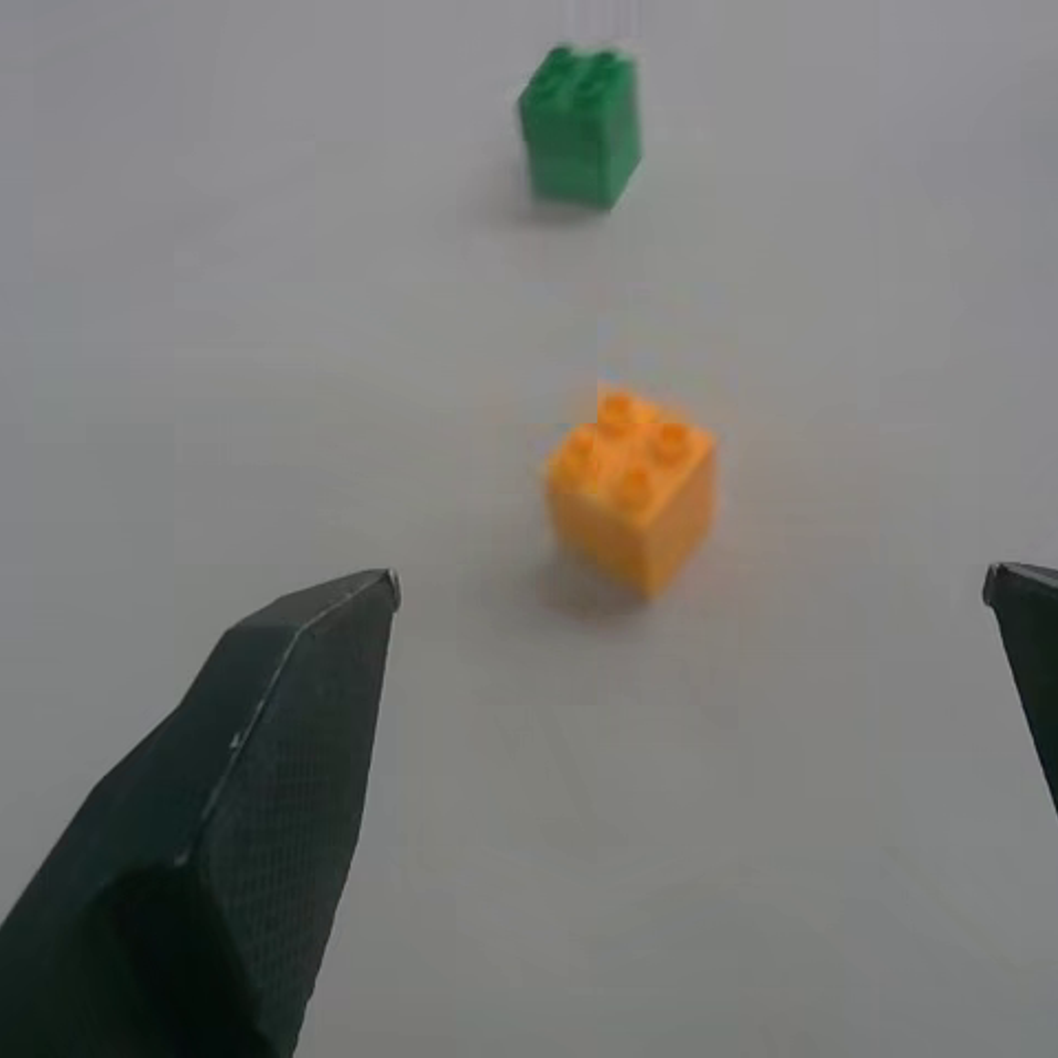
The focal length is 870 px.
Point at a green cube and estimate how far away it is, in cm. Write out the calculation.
Position in the image: (583, 124)
Edges: (579, 49), (579, 206)
Size in the image = 206 - 49 = 157 px
True size: about 4.8 cm
Distance = focal length * true size / size in the image = 870 * 4.8 / 157 = 26.6 cm
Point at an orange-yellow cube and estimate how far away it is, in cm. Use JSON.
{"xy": [633, 488], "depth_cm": 18.8}
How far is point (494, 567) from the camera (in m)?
0.222
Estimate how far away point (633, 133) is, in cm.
28.9
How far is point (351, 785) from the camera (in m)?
0.082
